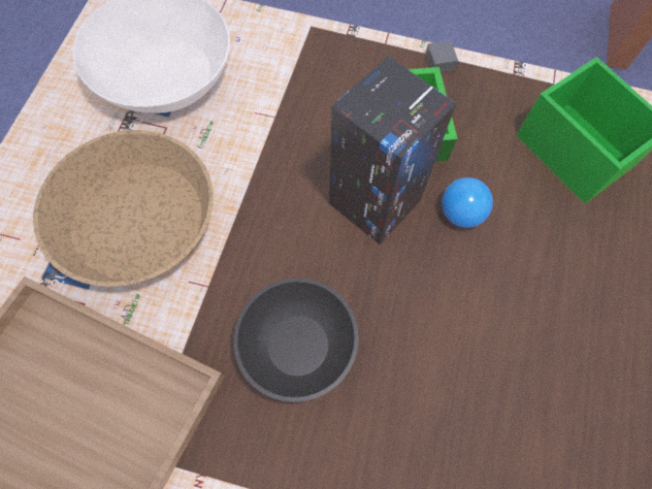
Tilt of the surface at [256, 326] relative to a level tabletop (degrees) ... 53
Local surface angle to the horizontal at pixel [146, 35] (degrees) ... 51
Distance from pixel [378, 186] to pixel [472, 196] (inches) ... 3.8
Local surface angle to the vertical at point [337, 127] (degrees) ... 0
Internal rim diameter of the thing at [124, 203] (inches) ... 5.3
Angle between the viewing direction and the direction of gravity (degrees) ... 23
